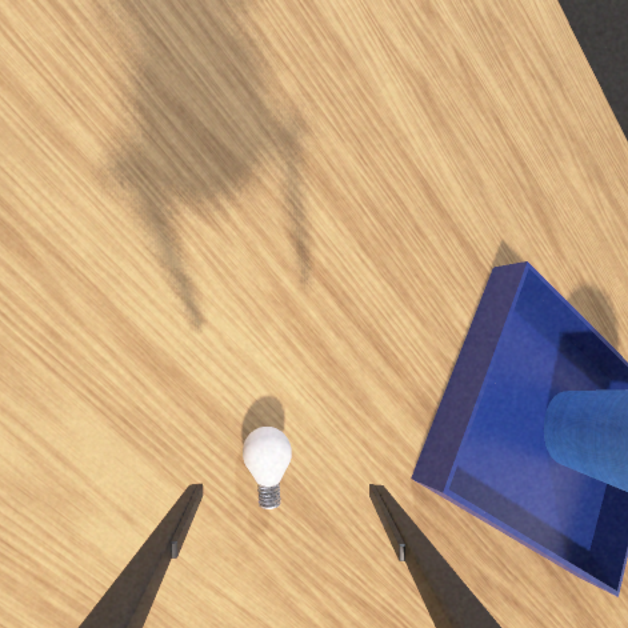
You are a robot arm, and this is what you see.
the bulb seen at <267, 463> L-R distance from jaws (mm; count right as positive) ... -8
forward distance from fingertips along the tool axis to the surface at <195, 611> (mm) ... 60
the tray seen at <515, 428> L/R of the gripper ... right
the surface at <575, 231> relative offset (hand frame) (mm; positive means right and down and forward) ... 260, -128, 232
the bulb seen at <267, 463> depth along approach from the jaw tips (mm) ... 58
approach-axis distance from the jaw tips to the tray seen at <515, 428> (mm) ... 173
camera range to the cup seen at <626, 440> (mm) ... 255
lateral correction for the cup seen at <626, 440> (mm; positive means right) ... 226
